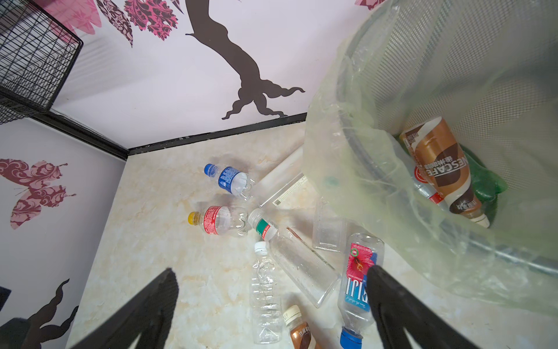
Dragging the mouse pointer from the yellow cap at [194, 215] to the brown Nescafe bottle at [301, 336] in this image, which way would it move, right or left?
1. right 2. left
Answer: 1. right
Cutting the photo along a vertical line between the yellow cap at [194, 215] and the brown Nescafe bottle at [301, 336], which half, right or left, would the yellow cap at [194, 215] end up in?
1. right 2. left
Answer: 2. left
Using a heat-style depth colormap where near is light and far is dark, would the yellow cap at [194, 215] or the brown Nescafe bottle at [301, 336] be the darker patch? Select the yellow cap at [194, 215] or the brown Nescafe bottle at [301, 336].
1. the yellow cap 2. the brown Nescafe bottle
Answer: 1. the yellow cap
